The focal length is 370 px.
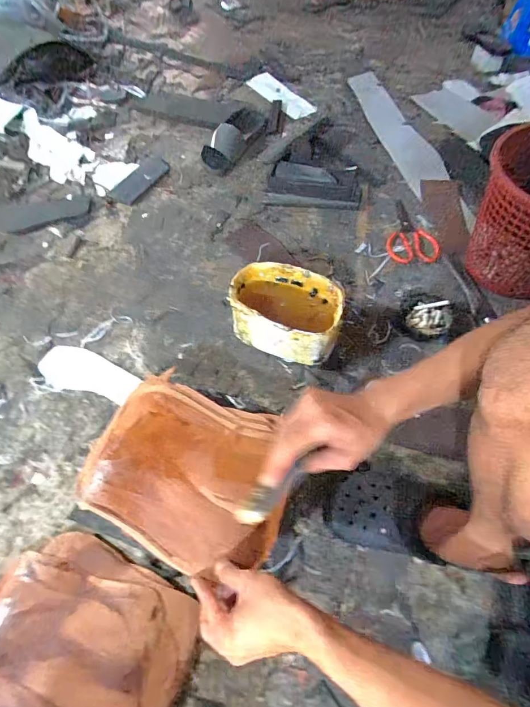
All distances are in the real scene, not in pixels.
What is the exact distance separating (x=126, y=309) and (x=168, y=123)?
720 mm

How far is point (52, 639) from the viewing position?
0.502 metres

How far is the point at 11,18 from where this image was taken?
1.283 m

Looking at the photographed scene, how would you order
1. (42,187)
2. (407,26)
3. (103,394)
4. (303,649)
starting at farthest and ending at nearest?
(407,26) > (42,187) > (103,394) > (303,649)

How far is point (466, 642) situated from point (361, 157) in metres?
1.013

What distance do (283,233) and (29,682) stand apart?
2.859ft

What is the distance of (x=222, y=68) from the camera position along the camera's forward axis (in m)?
1.147

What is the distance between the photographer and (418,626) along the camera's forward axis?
20.52 inches

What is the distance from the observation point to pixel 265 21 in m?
1.432

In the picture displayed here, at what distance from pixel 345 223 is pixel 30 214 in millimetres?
796

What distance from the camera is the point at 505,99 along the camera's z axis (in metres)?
0.991

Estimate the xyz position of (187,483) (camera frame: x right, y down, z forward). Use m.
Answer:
(-0.103, 0.170, 0.489)

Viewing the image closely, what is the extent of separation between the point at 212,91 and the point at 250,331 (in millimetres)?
970

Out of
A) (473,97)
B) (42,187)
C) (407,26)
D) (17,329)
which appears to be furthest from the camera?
(407,26)

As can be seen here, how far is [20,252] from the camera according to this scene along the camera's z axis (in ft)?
2.809

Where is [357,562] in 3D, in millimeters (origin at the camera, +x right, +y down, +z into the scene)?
(136, 309, 562)

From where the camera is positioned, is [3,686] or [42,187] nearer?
[3,686]

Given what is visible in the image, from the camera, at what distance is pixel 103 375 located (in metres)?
0.698

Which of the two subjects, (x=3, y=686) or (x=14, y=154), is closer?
(x=3, y=686)

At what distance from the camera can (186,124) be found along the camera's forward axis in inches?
43.66

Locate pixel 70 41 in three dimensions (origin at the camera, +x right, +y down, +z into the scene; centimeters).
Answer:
(-74.1, -118.9, 133.1)

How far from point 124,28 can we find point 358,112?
3.635 feet

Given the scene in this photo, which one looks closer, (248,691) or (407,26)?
(248,691)
